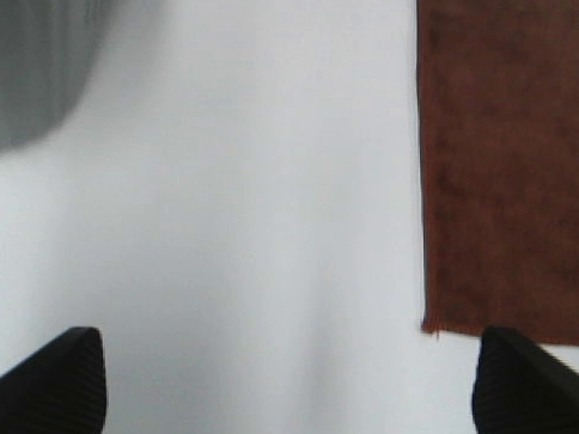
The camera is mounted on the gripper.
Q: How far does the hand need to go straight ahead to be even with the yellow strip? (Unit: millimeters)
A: I can't see the yellow strip here.
Q: Give a pixel on the towel, and its distance along the optical axis in millimeters.
A: (546, 146), 363 mm
